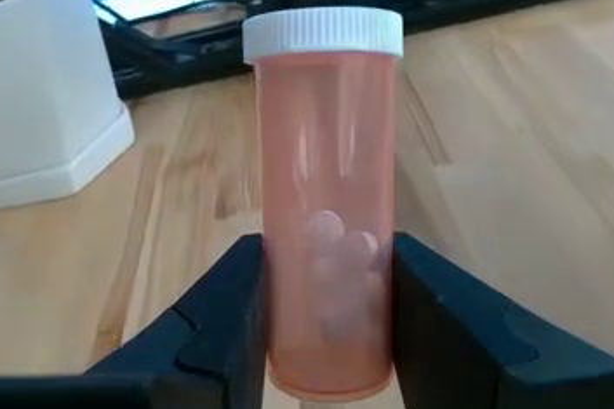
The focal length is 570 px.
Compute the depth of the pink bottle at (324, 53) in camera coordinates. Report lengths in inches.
Its depth is about 3.4 in.
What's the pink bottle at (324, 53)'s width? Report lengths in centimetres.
It measures about 2.2 cm.
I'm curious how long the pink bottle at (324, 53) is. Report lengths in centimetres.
Around 6.2 cm, longest side.
